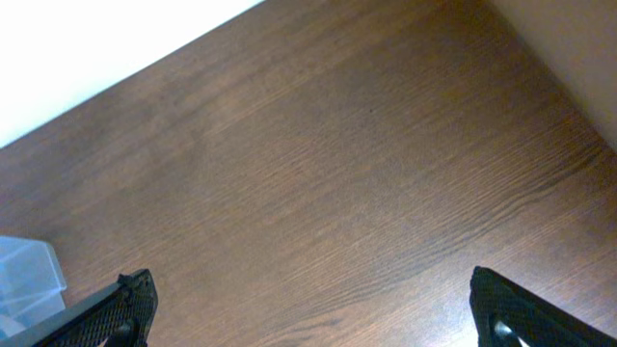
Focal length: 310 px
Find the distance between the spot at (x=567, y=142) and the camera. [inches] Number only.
14.4

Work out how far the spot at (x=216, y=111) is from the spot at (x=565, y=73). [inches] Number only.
17.3

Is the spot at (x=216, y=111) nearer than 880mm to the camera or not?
Yes.

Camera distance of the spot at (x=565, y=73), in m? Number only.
0.375

